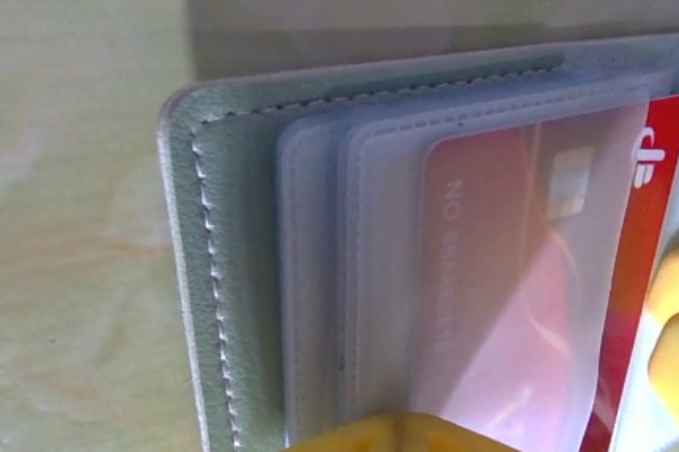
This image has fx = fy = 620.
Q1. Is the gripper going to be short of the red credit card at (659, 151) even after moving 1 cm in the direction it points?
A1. yes

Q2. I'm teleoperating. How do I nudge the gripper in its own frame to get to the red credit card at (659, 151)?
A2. right by 4.3 cm; up by 3.1 cm; forward by 2.8 cm

